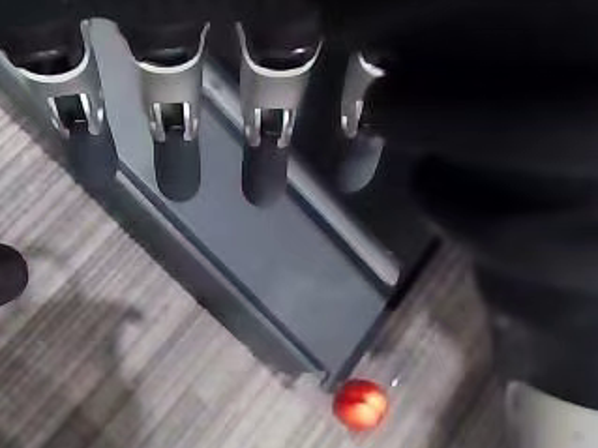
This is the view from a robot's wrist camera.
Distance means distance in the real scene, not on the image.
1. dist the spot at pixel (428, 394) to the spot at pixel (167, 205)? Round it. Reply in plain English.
About 44cm.
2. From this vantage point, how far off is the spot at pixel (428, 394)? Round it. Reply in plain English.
The depth is 73cm.
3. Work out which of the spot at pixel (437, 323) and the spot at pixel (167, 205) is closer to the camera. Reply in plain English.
Should be the spot at pixel (167, 205).
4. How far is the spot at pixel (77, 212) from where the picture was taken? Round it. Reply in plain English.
About 57cm.
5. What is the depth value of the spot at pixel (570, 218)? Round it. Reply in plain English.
About 6cm.
